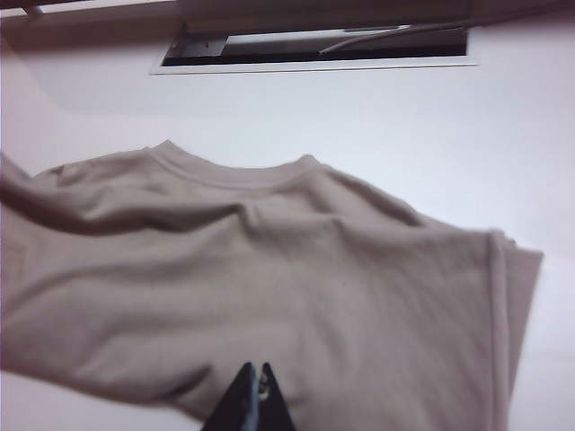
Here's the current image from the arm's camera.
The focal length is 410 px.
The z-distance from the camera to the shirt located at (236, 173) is 411 mm.
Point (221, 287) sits 349 mm from the camera.
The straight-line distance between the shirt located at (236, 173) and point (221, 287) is 121 mm.
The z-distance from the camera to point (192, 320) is 341 mm.
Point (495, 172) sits 345 mm from the camera.
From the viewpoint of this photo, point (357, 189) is 353 mm away.
